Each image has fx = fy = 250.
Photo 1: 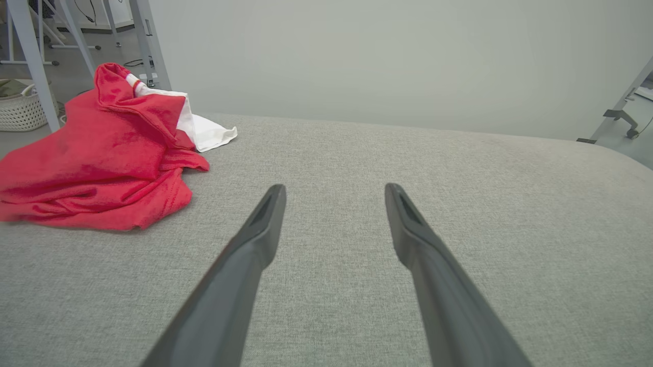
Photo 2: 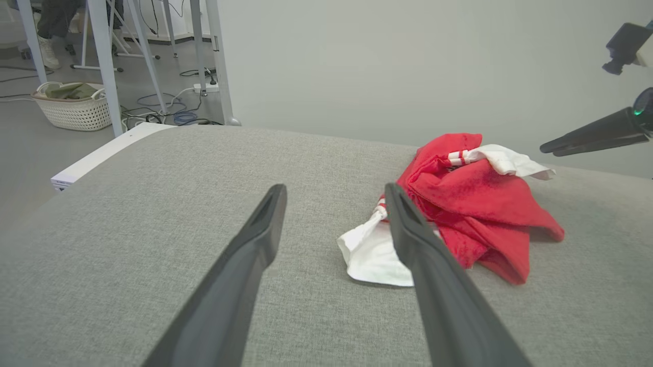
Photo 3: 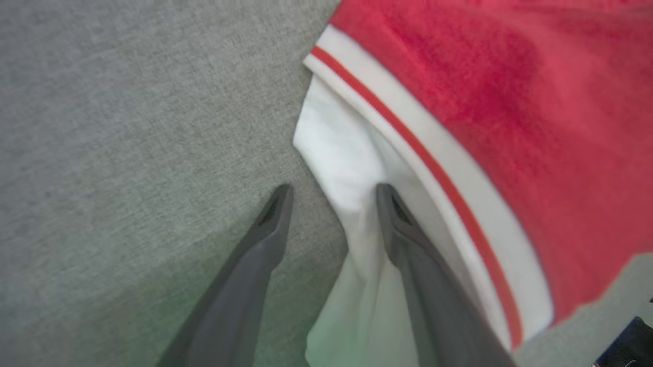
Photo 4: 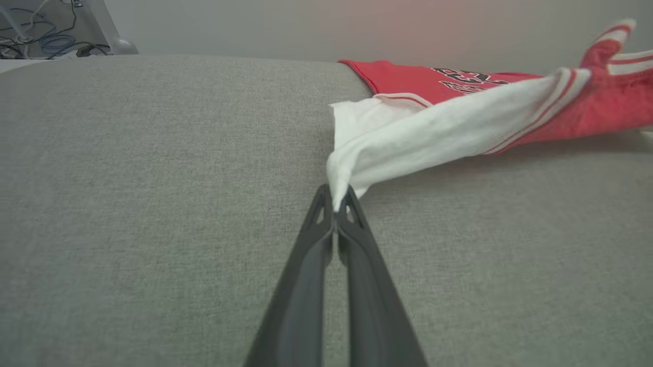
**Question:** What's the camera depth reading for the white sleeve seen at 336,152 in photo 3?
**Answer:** Maybe 3.8 in.

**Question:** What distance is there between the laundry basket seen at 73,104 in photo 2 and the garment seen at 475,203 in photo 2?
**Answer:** ~54.9 in

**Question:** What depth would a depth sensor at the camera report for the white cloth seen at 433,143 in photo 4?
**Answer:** 5.9 in.

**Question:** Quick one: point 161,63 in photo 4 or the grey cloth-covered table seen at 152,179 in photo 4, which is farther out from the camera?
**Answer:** I'd go with point 161,63 in photo 4.

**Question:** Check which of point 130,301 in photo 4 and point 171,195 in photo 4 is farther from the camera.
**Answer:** My answer is point 171,195 in photo 4.

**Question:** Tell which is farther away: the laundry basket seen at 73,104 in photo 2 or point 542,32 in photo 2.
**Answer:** My answer is the laundry basket seen at 73,104 in photo 2.

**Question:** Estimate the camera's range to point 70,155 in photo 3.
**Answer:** Around 3.1 in.

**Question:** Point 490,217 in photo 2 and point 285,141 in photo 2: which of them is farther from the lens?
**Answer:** point 285,141 in photo 2

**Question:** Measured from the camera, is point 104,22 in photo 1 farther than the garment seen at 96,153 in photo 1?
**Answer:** Yes.

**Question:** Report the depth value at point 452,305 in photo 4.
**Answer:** Looks like 5.5 in.

